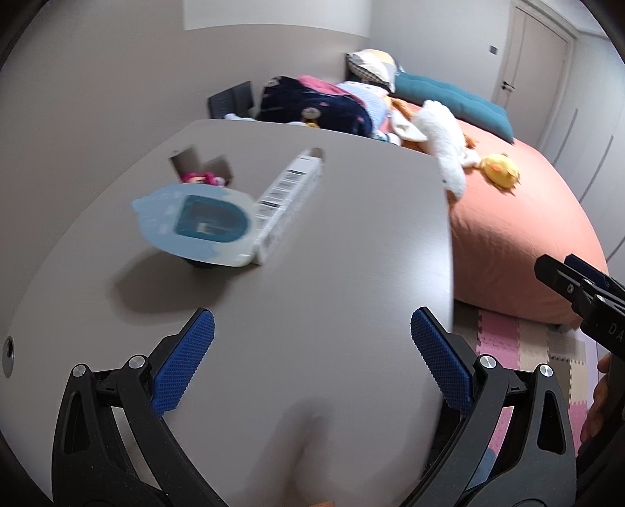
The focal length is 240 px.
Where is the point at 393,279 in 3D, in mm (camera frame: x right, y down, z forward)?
(67, 26, 196)

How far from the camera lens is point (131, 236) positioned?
0.705ft

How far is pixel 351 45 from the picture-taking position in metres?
1.283

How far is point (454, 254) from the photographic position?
2.540ft

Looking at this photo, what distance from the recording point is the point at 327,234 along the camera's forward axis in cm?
22.5

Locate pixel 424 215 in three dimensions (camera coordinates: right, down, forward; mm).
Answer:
(124, -37, 249)

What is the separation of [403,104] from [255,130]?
135.1cm

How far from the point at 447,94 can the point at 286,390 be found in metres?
2.020

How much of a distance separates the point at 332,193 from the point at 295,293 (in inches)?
5.13

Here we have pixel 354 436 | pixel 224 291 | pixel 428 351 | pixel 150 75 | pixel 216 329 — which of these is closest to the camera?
pixel 428 351

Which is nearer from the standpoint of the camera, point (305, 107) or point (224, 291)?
point (224, 291)

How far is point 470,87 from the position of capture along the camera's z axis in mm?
1847

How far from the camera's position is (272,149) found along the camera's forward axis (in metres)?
0.328

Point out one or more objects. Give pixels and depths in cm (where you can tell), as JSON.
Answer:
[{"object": "long white carton", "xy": [286, 201], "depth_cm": 21.5}, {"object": "dark screen", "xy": [199, 224], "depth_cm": 16.5}, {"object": "small pink toy", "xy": [200, 178]}]

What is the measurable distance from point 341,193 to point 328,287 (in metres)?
0.121

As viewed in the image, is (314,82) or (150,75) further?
(314,82)

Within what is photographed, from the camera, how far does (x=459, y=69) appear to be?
1744 millimetres

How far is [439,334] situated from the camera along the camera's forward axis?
8.4 cm
